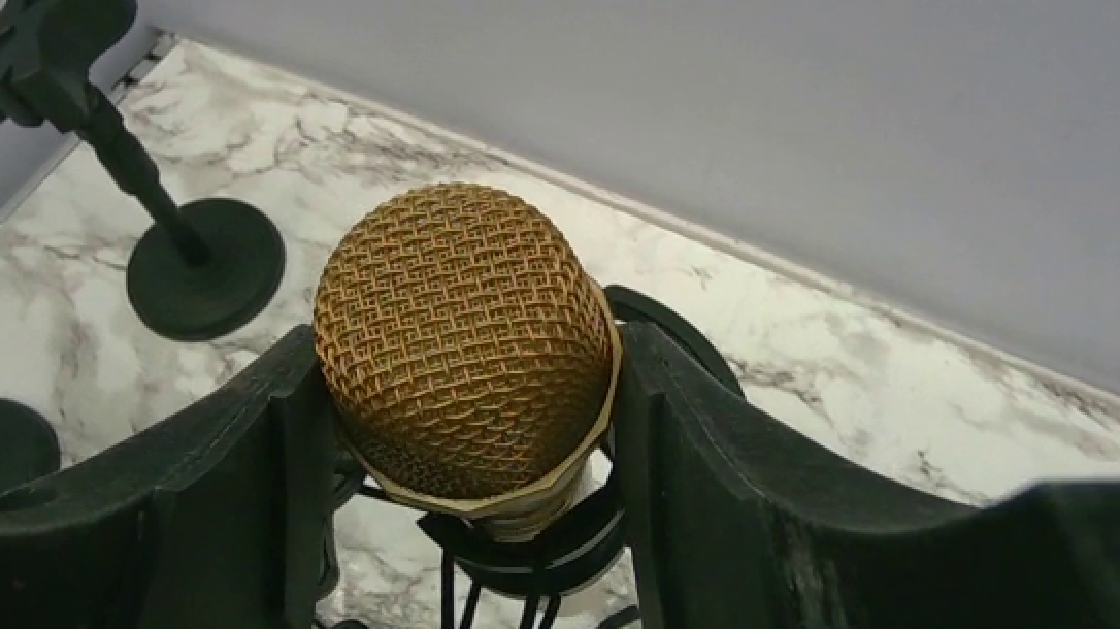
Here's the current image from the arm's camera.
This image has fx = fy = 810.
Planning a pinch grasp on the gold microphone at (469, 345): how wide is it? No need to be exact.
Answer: Around 5 cm, I'd say.
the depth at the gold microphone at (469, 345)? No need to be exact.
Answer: Looks like 12 cm.
